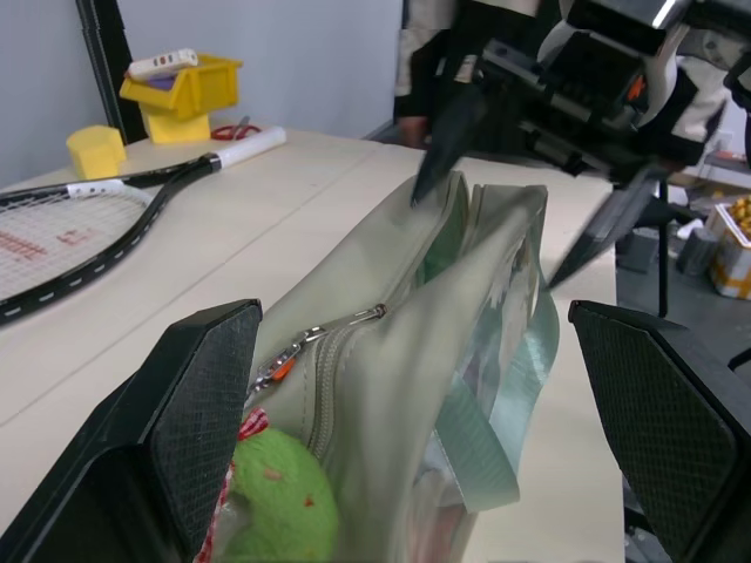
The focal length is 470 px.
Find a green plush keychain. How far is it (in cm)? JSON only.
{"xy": [279, 477], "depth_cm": 12.4}
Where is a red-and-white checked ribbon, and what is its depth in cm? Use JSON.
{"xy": [256, 422], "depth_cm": 13.2}
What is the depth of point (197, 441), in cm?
6.9
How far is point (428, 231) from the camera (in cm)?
20.8
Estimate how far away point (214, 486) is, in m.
0.074
